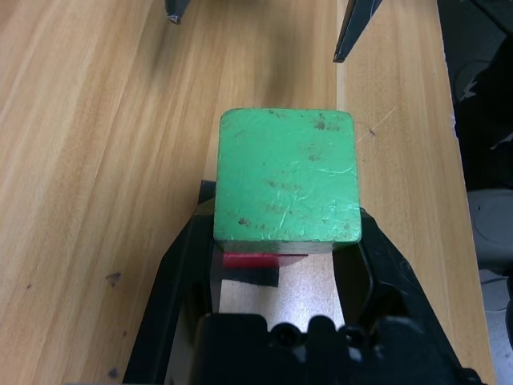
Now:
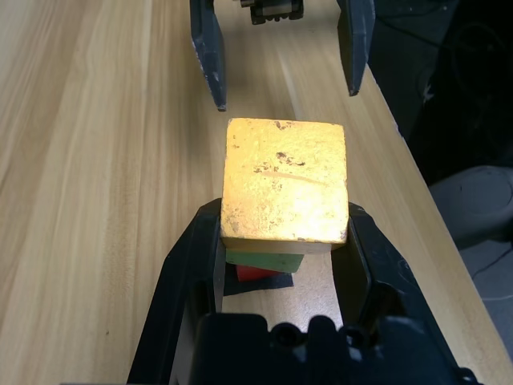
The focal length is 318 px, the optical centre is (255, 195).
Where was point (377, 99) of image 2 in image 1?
[441, 82]
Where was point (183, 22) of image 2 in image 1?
out of view
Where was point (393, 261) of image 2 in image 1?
on the gripper
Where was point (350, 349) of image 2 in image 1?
on the gripper
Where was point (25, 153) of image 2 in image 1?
out of view
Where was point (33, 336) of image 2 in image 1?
out of view
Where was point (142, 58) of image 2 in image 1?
out of view
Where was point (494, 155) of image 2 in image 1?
out of view
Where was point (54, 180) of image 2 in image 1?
out of view
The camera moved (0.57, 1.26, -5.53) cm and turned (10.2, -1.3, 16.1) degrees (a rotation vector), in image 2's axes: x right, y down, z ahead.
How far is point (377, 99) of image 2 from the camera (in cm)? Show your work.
Same point in image 1: (441, 82)
Lens distortion: small
Corrected for the turn = (441, 82) rotated by (-10.2, 1.3, -16.1) degrees = (410, 96)
Parallax in x = 410 - 377 = 33 px
Pixels from centre = 410 - 255 = 155 px
Depth = (focal length * move right - pixels from centre * move ahead) / parallax = (318 * 0.57 - 155 * (-5.53)) / 33 = (181.26 - (-857.15)) / 33 = 1038.41 / 33 = 31.5 cm
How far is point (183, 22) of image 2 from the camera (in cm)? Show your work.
Same point in image 1: out of view, so can't triangulate
Depth ≈ 36.5 cm
